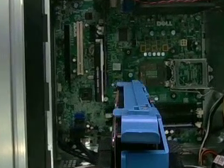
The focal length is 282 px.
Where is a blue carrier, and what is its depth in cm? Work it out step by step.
Position in the image: (137, 155)
Edges: (121, 148), (167, 145)
Size in the image = √((167 − 121)² + (148 − 145)²) = 46 px
Real size ≈ 2.1 cm
Distance = focal length × real size / size in the image = 282 × 2.1 / 46 = 12.9 cm
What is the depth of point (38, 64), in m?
0.306
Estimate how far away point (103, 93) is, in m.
0.461
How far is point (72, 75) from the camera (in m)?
0.462
